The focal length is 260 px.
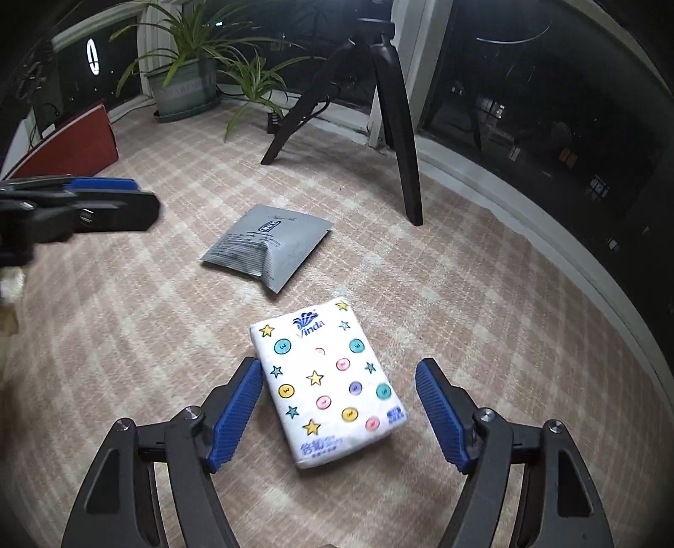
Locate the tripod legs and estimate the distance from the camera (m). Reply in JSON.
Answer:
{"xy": [405, 127], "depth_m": 0.168}

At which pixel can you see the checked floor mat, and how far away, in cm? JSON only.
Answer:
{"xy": [485, 295], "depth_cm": 18.5}

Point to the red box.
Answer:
(72, 148)

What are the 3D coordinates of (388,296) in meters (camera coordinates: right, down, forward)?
(0.034, 0.003, 0.173)

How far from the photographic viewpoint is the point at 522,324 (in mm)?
174

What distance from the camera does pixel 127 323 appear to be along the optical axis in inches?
5.34

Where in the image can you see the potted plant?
(185, 84)

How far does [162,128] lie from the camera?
0.316 metres

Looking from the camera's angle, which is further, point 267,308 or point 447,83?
point 447,83

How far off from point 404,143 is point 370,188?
6.9 cm

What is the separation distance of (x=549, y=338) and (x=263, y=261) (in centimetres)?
24.2

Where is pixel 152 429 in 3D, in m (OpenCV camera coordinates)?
(-0.063, 0.046, 0.062)

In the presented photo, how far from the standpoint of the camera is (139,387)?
0.116m

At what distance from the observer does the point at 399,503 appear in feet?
0.335

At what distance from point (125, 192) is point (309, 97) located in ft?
0.584

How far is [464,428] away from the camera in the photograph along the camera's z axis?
6.7 centimetres

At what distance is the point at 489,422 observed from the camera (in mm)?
66

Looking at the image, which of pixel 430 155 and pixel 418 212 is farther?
pixel 430 155

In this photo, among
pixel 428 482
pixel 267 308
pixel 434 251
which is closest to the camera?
pixel 428 482

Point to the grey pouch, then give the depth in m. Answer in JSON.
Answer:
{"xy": [268, 249], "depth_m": 0.161}

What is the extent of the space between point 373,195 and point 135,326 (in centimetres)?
22.8

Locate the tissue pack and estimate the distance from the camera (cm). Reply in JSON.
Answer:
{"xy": [327, 386], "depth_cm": 10.8}

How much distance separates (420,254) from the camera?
0.653 feet
